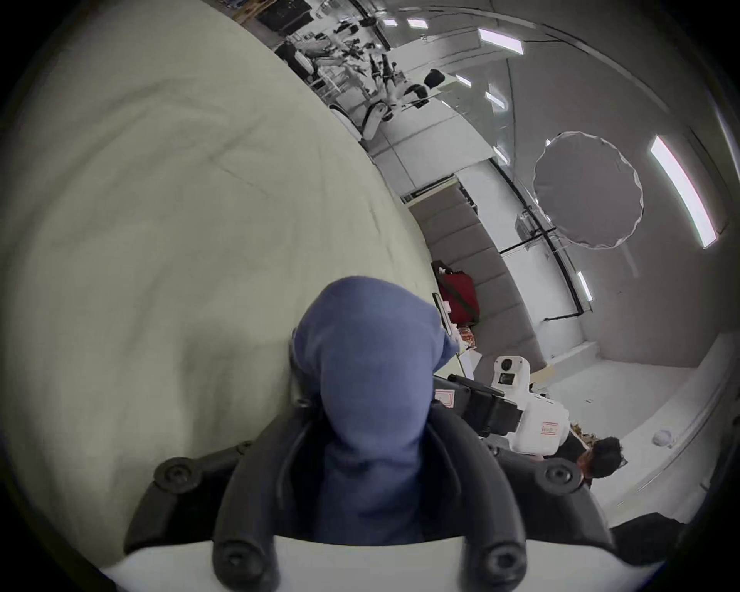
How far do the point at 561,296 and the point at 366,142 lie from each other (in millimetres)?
6836

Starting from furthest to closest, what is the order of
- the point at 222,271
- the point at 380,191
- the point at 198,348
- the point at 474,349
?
the point at 474,349, the point at 380,191, the point at 222,271, the point at 198,348

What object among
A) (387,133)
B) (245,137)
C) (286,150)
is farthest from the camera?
(387,133)

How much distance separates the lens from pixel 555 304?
513.9 cm

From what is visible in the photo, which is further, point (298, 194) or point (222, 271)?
point (298, 194)

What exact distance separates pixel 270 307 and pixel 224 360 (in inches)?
1.74

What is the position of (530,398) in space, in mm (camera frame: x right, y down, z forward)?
(175, 111, 180)

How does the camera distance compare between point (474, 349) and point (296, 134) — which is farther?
point (474, 349)

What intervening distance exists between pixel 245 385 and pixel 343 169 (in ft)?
1.352

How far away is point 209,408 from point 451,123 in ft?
12.229

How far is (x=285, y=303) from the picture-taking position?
0.425 feet

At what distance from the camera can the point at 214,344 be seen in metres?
0.079

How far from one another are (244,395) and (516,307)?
1.063 meters

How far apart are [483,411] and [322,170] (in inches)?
14.00

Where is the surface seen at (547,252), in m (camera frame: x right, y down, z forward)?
(5.556, -1.394, 5.329)

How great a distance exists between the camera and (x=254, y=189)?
0.138 metres

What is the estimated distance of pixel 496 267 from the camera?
0.944 metres

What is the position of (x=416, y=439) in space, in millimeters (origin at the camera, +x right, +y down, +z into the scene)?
(17, 55, 71)

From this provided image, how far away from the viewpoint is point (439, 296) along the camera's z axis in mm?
872

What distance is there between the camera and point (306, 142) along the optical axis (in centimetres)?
27.2

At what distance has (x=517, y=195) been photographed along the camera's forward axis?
5.633m

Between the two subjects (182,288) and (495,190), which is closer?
(182,288)

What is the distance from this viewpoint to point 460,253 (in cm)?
104.4
